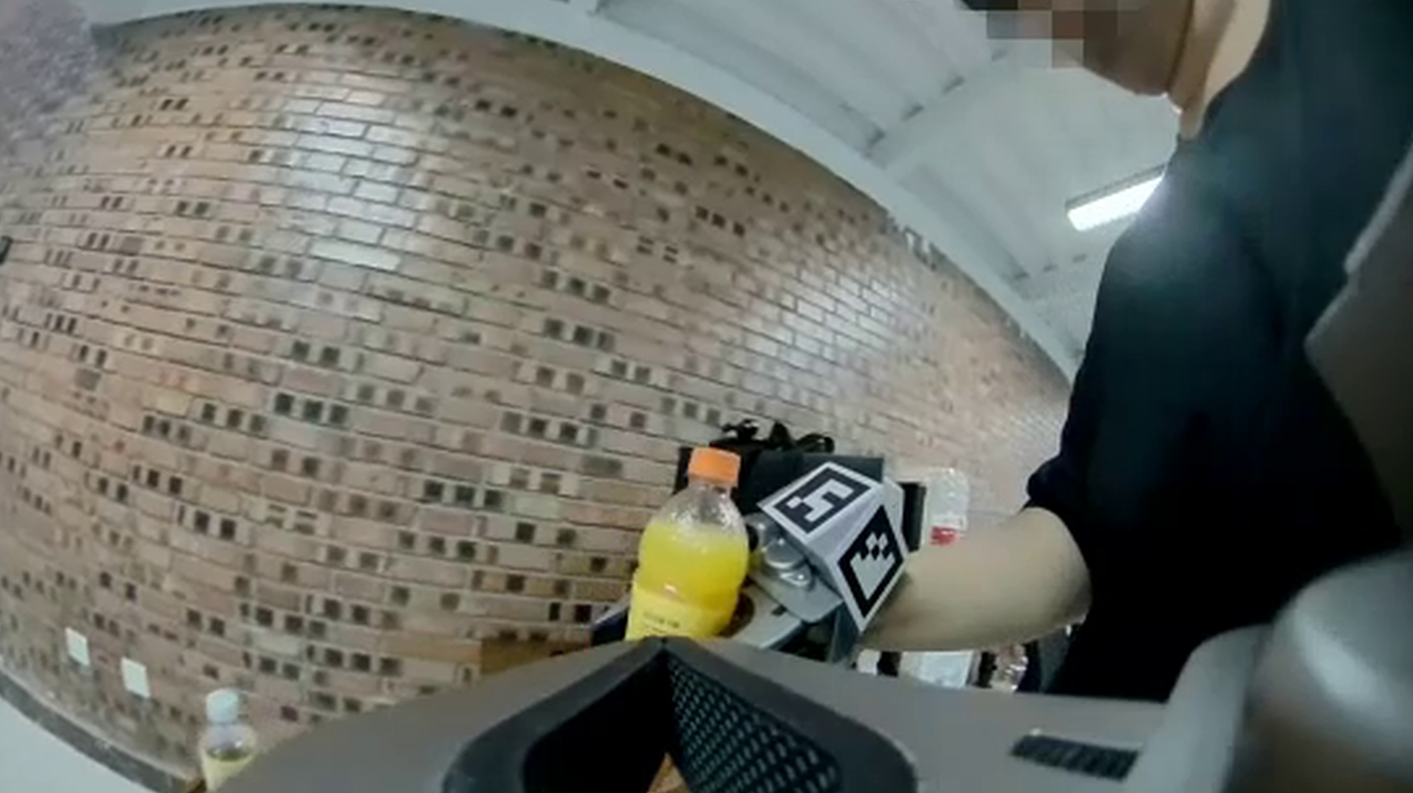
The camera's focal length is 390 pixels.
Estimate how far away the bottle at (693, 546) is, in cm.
21.4
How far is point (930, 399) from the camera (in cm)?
154.6
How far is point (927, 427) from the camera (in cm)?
152.4
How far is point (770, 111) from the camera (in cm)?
131.0
